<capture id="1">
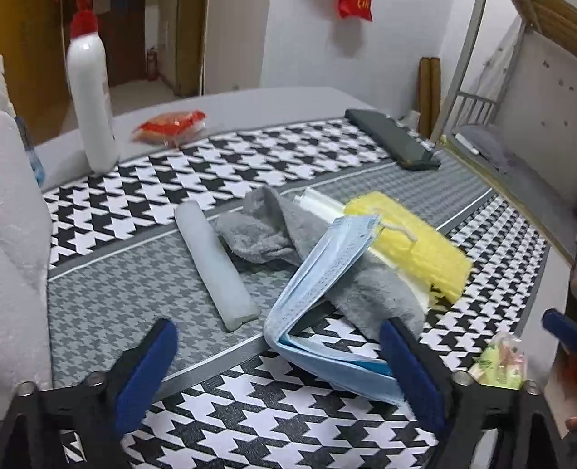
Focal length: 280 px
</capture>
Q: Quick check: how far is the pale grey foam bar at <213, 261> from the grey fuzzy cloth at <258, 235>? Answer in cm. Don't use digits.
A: three centimetres
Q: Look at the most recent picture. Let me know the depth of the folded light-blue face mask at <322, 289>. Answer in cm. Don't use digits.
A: thirteen centimetres
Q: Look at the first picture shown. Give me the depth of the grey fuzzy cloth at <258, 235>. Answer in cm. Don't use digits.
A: eighteen centimetres
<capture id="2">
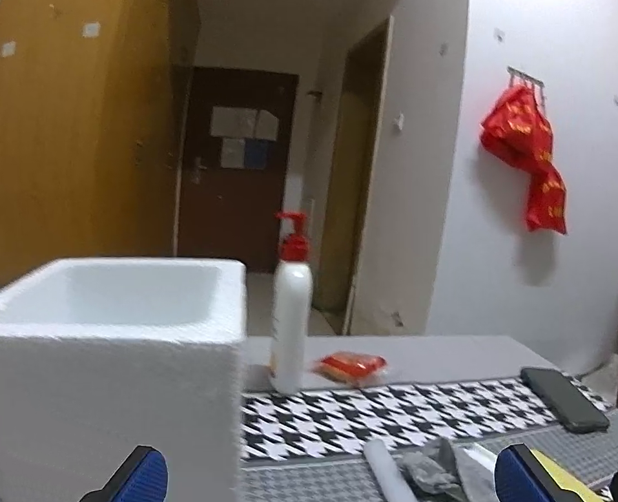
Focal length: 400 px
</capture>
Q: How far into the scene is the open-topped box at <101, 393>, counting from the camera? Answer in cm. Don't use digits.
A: sixteen centimetres
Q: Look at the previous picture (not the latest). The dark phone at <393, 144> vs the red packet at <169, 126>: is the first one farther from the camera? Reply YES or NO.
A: YES
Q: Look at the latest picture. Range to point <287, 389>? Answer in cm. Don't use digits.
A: forty-two centimetres
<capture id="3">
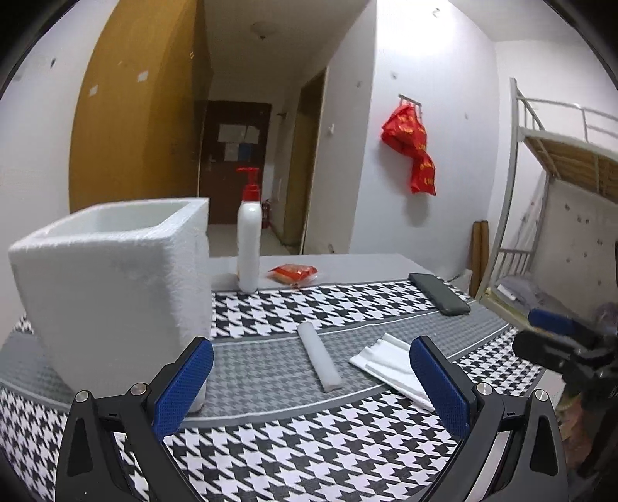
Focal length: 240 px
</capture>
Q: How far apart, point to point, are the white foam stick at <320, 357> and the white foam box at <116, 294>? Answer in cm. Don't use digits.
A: twenty-one centimetres
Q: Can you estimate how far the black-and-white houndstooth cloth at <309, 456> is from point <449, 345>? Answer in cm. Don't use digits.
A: twenty-six centimetres
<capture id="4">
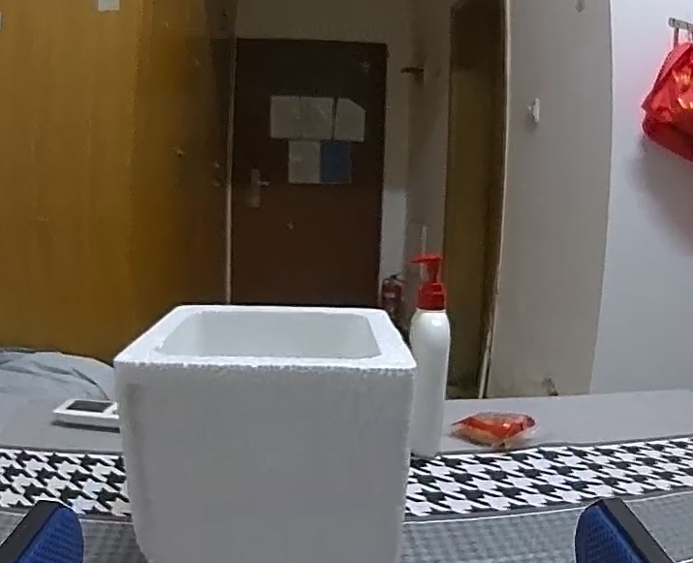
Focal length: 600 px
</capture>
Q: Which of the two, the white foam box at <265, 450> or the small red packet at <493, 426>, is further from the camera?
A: the small red packet
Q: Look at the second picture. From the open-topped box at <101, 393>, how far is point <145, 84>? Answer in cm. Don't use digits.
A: two hundred six centimetres
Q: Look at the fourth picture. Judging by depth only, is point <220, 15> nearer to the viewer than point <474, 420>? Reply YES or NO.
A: NO
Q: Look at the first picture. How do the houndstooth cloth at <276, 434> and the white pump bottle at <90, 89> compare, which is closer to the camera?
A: the houndstooth cloth
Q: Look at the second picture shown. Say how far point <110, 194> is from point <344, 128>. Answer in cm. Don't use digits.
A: one hundred eighty-five centimetres
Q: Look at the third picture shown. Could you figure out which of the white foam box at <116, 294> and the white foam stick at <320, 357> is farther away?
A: the white foam stick
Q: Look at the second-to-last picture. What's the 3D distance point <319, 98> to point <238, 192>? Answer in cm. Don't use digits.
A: two hundred eight centimetres
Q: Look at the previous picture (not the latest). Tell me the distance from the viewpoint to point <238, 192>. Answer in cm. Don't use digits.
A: three hundred fifty-seven centimetres
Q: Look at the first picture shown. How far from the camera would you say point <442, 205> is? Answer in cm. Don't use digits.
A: twenty-nine centimetres
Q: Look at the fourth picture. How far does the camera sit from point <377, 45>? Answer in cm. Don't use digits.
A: three hundred ninety-six centimetres
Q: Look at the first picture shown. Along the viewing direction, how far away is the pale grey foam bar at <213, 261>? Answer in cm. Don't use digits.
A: eighteen centimetres
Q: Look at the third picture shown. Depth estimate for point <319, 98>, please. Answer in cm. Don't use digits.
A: two hundred centimetres
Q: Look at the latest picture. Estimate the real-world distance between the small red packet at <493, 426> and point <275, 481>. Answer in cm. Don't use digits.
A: thirty-four centimetres
